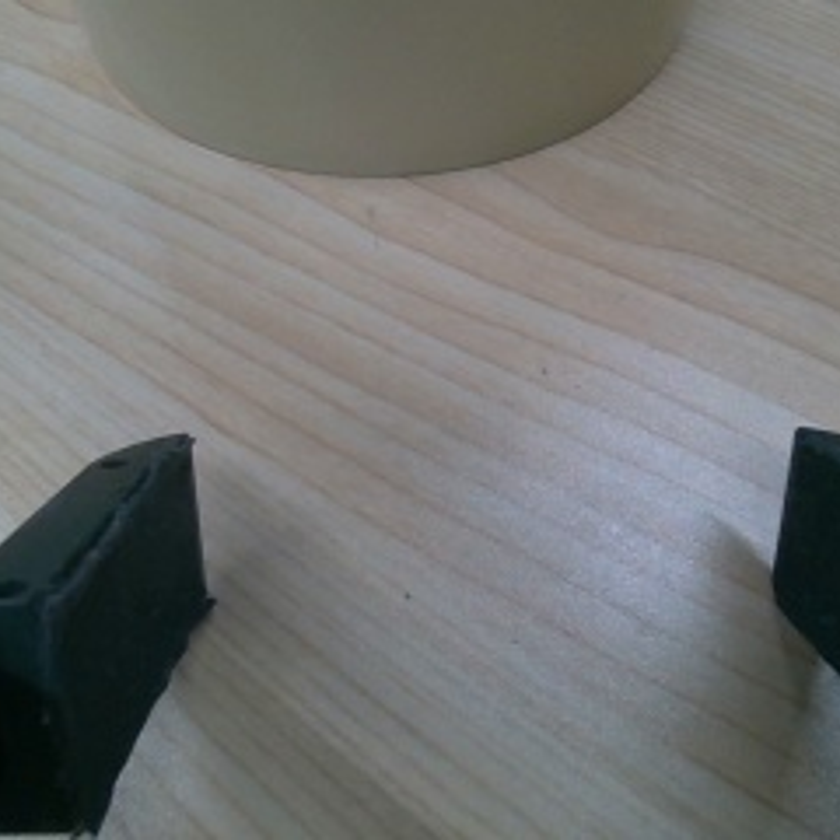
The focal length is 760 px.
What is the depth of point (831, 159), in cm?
14.1
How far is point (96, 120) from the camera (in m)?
0.146
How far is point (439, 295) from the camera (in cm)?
12.5
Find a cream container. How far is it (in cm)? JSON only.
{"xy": [386, 82], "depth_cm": 12.2}
